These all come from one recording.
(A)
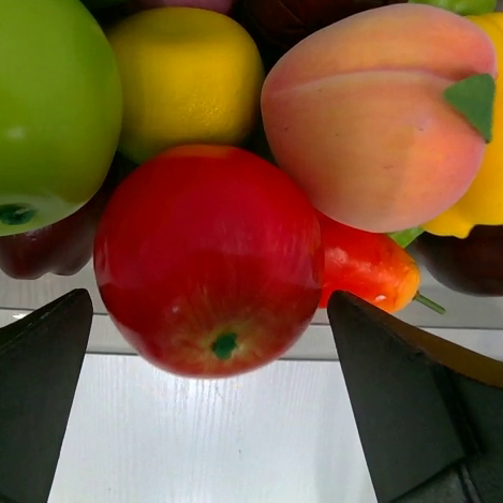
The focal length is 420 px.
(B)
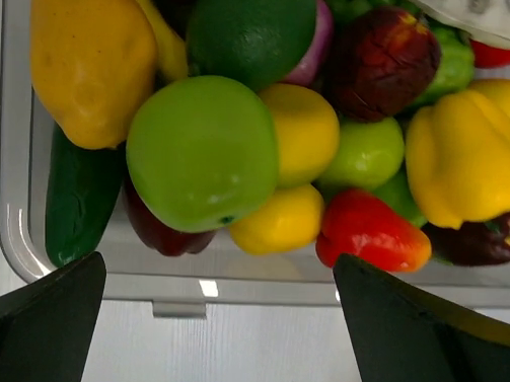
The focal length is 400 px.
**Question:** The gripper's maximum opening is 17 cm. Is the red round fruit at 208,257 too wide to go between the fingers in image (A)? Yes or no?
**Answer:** no

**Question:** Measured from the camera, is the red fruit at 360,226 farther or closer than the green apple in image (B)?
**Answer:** farther

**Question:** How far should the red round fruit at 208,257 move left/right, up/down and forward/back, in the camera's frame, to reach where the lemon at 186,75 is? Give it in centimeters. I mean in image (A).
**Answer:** 1 to the left, 6 up, 3 forward

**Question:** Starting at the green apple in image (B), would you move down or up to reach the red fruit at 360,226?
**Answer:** down

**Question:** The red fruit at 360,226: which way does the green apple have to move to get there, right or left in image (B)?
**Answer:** right

